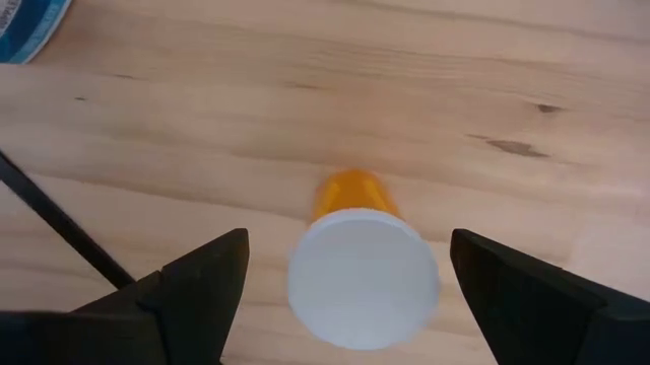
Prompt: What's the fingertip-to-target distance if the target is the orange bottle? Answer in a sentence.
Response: The fingertips are 0.7 inches from the orange bottle.

